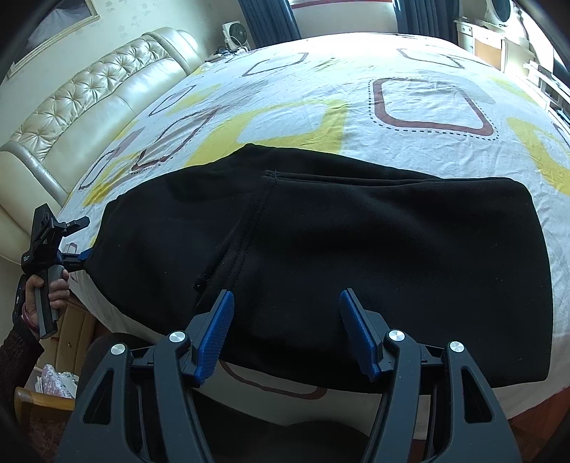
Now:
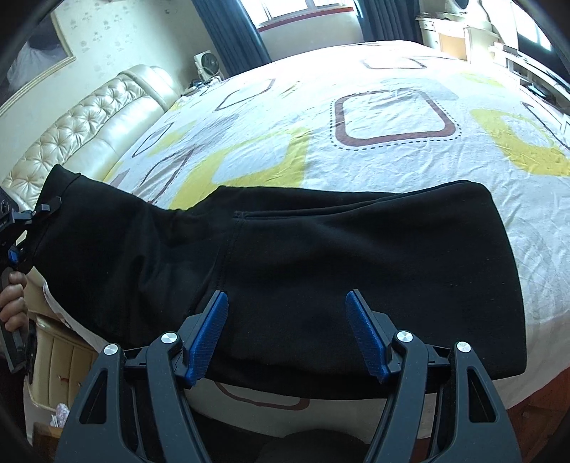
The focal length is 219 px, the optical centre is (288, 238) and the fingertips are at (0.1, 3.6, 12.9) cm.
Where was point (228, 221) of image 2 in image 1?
[256, 179]
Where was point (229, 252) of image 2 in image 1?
[259, 211]
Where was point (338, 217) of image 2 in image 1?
[383, 190]
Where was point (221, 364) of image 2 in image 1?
[237, 346]
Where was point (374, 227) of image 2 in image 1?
[421, 208]
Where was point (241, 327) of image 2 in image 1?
[264, 303]
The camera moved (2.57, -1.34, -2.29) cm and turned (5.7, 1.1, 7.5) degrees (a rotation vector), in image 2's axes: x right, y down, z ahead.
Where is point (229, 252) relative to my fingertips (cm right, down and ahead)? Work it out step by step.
Match in image 1: (259, 211)
Lens distortion: small
With the camera's turn undone = (259, 211) rotated by (-5.7, -1.1, -7.5) degrees = (253, 237)
Parallax in x = 253 - 229 = 24 px
Pixels from centre = 253 - 288 = -35 px
Depth = (focal length * move right - pixels from centre * move ahead) / parallax = (219 * 2.57 - (-35) * (-2.29)) / 24 = (562.83 - 80.15) / 24 = 482.68 / 24 = 20.1 cm
Right of the camera = (x - centre x) * depth / focal length = (229 - 288) * 20.1 / 219 = -5.4 cm
Down from the camera = (y - centre y) * depth / focal length = (252 - 238) * 20.1 / 219 = 1.3 cm
From the fingertips = (right, down, depth) - fingertips = (-5.4, 1.3, 20.1) - (0.1, 3.6, 12.9) = (-5.5, -2.3, 7.2) cm
If I closed now, would that point be between the fingertips? no
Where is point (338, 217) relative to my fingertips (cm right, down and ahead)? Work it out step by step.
Match in image 1: (383, 190)
Lens distortion: too large to triangulate
Estimated depth ~ 18.0 cm
Right of the camera = (x - centre x) * depth / focal length = (338 - 288) * 18.0 / 219 = 4.1 cm
Down from the camera = (y - centre y) * depth / focal length = (217 - 238) * 18.0 / 219 = -1.7 cm
From the fingertips = (right, down, depth) - fingertips = (4.1, -1.7, 18.0) - (0.1, 3.6, 12.9) = (4.0, -5.3, 5.1) cm
If I closed now, would that point be between the fingertips? no
